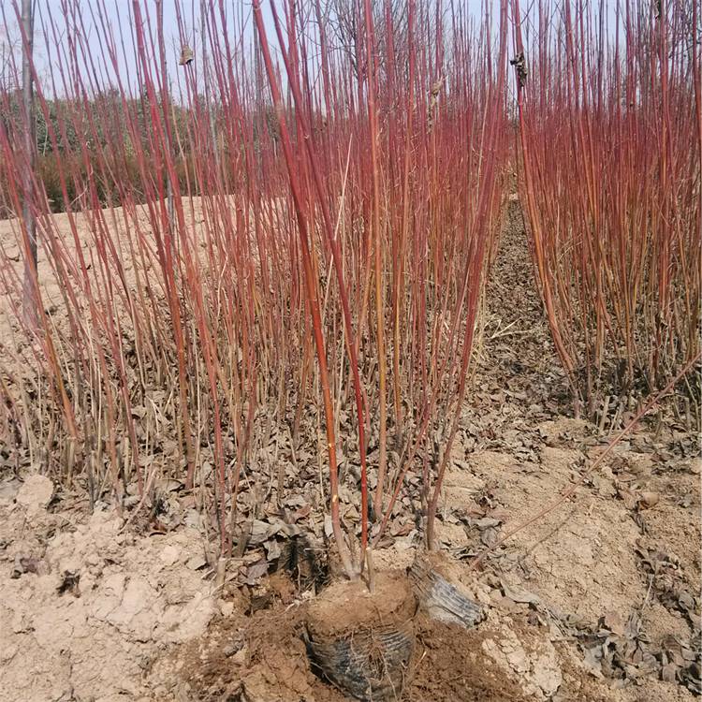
Question: depth from camera for the spot at [627, 538]
Answer: Approximately 1.72 m

Question: Which is closest to the camera between the spot at [636, 504] and the plastic wrap on root ball near [444, 597]?
Answer: The plastic wrap on root ball near [444, 597]

Question: how far away is the spot at [71, 542] from the camera in this shot
Answer: Approximately 1.58 m

Question: What's the depth of the spot at [694, 557] in this frame?
Answer: Approximately 1.64 m

